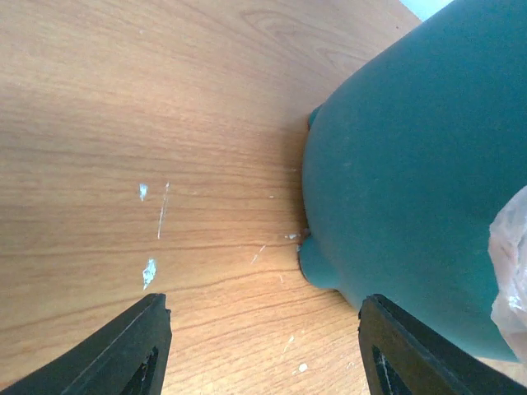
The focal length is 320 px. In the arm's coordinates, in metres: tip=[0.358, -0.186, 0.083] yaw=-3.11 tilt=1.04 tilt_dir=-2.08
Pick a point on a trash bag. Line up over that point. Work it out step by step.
Trash bag: pixel (507, 242)
Spot straight below the gripper: (162, 321)
Offset right in the picture ≈ 0.052 m
Offset up in the picture ≈ 0.021 m
Picture right, in the arm's axes = (cos(yaw), sin(yaw)) = (cos(-3.11), sin(-3.11)) = (-1.000, -0.032)
Picture up, in the arm's axes = (-sin(yaw), cos(yaw)) = (0.032, -1.000)
Move = offset right × picture right + offset up × picture up = 0.052 × (-1.000, -0.032) + 0.021 × (0.032, -1.000) = (-0.051, -0.023) m
Goal = tip + move = (0.358, -0.186) + (-0.051, -0.023) = (0.307, -0.209) m
Length of the move = √((-0.051)² + (-0.023)²) = 0.056 m
Lined up already (within 0.02 m)? 0.056 ≥ 0.02, so no
